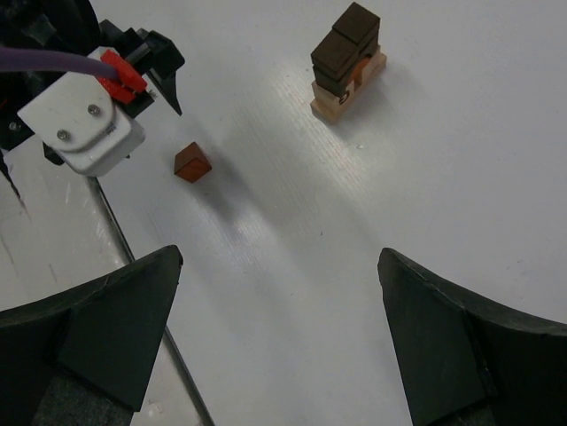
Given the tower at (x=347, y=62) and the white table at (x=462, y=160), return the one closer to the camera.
the tower
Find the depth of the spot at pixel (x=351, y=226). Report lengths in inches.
14.0 in
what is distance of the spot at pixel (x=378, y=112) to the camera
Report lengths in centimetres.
36.7 cm
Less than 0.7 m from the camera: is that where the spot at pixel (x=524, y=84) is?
yes
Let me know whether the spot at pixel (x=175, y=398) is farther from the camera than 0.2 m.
yes
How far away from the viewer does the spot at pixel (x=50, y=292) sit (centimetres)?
41.5 cm
